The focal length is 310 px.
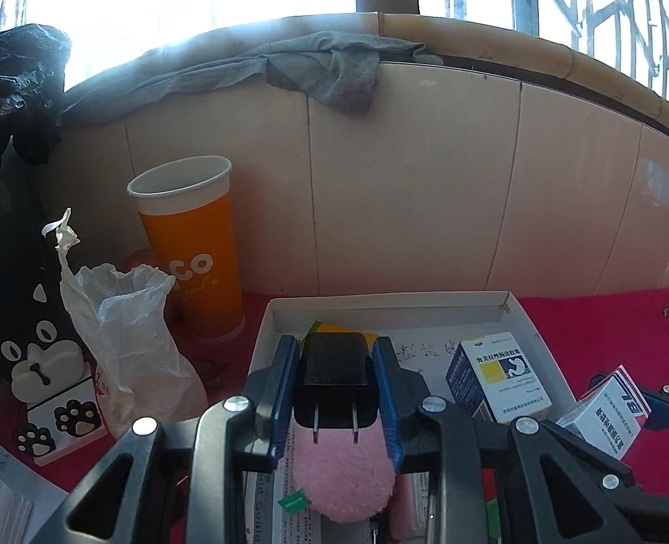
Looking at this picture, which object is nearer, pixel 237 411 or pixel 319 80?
pixel 237 411

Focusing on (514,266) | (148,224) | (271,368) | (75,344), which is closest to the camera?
(271,368)

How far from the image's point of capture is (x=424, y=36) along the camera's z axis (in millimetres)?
222

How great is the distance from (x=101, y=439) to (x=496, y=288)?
44.7cm

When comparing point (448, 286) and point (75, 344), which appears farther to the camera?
point (448, 286)

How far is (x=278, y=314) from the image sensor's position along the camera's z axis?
296 millimetres

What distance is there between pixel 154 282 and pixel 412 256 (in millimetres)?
245

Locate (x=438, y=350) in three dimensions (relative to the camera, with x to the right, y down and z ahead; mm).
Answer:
(101, 77, 287)

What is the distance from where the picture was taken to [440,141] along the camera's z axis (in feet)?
0.83

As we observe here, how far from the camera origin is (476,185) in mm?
274

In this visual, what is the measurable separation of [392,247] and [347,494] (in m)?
0.24

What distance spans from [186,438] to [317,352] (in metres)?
0.06

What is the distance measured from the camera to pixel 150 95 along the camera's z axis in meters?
0.23

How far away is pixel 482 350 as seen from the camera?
0.22 meters

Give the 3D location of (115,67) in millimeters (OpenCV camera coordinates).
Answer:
(-245, -225, 229)

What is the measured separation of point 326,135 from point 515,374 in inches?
9.88

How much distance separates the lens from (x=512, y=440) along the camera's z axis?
0.208 ft

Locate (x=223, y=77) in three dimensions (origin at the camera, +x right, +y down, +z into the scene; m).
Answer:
(-0.098, -0.170, 0.224)

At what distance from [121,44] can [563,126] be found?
63.7 centimetres

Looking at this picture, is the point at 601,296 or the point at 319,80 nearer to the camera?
the point at 319,80

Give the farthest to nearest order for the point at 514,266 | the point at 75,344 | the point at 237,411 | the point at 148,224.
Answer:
the point at 514,266 → the point at 75,344 → the point at 148,224 → the point at 237,411

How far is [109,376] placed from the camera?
0.14 meters

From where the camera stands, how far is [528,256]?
0.31m
